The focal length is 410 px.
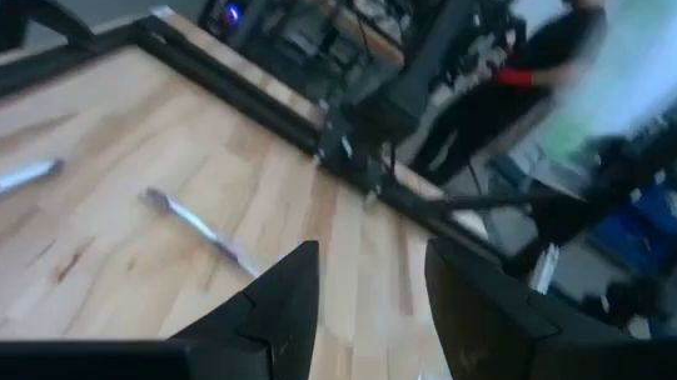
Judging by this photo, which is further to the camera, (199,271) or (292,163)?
(292,163)

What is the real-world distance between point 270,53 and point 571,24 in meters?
1.710

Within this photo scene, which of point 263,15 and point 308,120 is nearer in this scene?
point 308,120

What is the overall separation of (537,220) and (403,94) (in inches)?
13.52

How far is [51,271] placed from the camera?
0.290 metres

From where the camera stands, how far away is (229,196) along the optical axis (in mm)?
461

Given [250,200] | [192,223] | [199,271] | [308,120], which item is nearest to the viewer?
[199,271]

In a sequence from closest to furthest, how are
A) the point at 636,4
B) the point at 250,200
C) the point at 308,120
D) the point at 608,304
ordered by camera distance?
the point at 250,200 < the point at 308,120 < the point at 608,304 < the point at 636,4

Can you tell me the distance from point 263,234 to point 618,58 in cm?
477.8

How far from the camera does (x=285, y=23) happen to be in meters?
2.930

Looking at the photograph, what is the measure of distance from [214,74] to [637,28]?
4.702m

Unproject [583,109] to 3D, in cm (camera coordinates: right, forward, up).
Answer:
(259.9, 423.3, 85.5)

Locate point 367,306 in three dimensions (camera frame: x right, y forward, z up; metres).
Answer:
(0.033, 0.467, -0.134)

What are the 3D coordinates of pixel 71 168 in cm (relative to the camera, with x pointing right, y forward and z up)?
(-23.9, 36.1, 2.0)

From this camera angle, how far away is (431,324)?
51.5cm

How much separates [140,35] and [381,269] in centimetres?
46.4

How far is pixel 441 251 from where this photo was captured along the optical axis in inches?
3.79

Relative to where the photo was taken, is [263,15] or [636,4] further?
[636,4]

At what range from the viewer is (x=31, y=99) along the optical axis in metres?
0.388

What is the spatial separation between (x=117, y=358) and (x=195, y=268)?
13.90 inches

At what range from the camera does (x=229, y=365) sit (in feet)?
0.137

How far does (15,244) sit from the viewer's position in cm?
28.8

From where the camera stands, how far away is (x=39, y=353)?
0.035m
